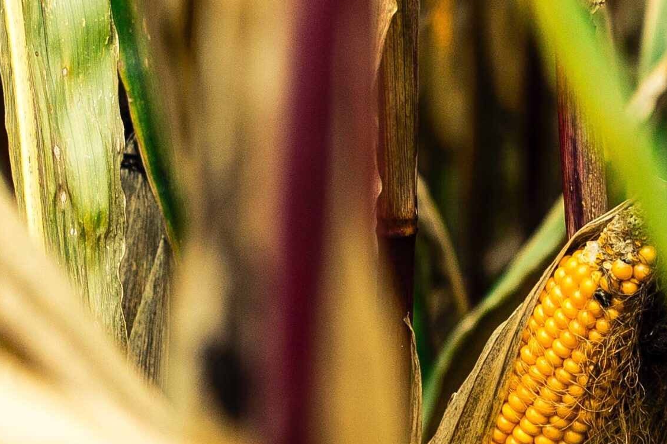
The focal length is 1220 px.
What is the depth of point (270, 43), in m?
0.273
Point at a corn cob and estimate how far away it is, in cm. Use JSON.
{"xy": [552, 377], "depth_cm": 59.8}
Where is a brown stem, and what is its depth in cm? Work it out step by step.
Position in the image: (579, 166)
Edges: (562, 79), (587, 221)
Span in pixels = sqrt((587 - 562)^2 + (221 - 79)^2) = 144 px
Physical span: about 7.6 cm
Distance = focal length * physical span / span in pixels = 1220 * 7.6 / 144 = 64.4 cm
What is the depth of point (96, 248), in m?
0.522
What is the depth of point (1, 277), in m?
0.306
